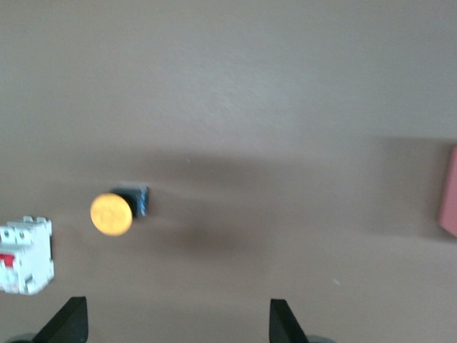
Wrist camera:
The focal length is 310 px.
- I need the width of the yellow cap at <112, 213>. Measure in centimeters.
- approximately 3.9 cm
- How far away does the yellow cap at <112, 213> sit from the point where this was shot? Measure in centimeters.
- approximately 28.7 cm
